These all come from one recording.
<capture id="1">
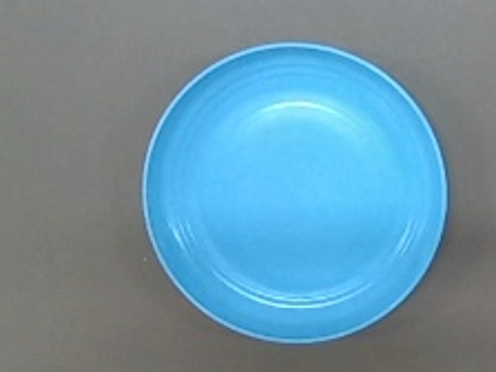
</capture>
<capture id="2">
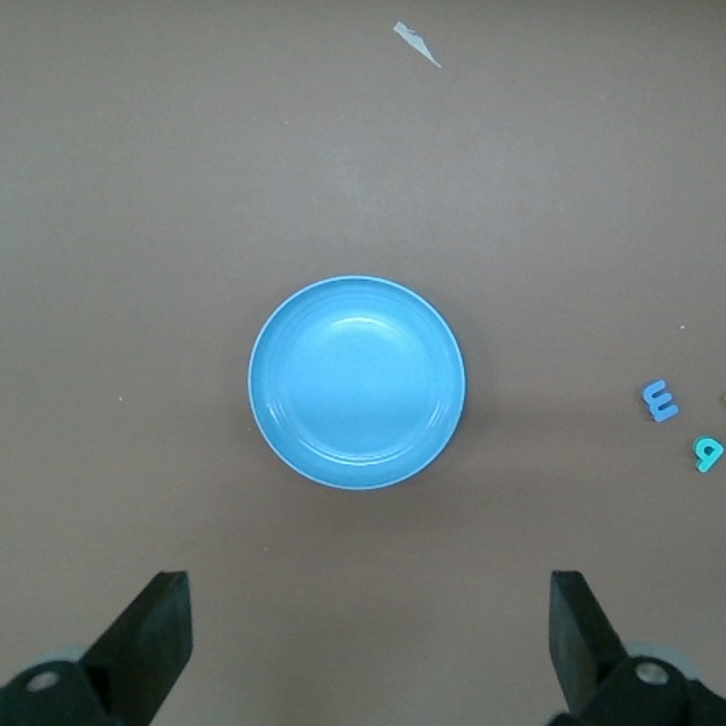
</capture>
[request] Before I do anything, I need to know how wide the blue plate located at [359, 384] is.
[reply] Around 200 mm.
